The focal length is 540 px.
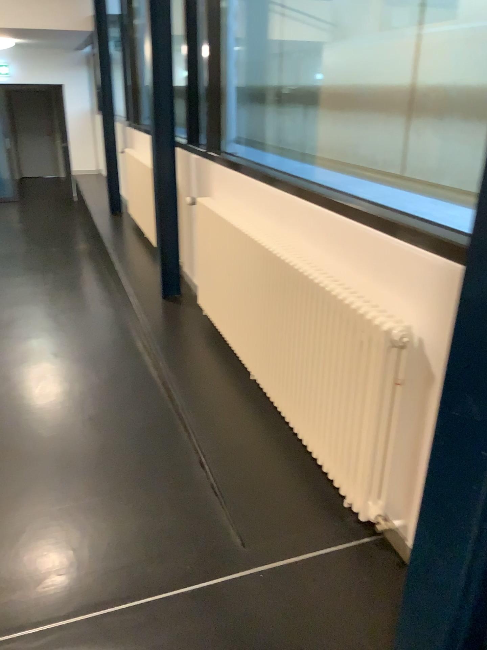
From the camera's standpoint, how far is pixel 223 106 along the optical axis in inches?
153

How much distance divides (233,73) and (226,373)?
211 cm

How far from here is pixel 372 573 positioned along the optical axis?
1793mm

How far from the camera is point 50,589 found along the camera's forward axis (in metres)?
1.73

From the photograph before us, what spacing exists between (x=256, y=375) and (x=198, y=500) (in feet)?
2.67

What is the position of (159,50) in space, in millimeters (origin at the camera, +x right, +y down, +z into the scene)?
(-558, -1800, 3631)

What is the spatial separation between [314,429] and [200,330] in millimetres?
1565

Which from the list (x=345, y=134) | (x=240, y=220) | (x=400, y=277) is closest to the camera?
(x=400, y=277)

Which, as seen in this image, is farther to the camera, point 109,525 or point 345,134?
point 345,134

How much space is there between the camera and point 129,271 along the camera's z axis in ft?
15.9

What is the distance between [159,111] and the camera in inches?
149

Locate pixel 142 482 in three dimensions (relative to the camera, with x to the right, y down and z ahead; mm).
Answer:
(-423, 693, 2270)

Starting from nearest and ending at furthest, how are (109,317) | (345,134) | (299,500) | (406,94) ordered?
(406,94)
(299,500)
(345,134)
(109,317)

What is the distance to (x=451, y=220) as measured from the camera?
5.61 feet

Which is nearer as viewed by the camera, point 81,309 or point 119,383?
point 119,383

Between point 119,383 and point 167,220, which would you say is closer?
point 119,383

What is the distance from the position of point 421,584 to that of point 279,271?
139 centimetres

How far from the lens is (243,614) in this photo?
167 cm

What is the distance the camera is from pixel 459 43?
5.52 feet

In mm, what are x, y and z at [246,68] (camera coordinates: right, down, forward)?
(23, -1618, 3498)

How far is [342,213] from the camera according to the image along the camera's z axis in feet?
6.55

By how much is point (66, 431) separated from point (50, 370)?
0.80m

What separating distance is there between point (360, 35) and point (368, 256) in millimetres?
983
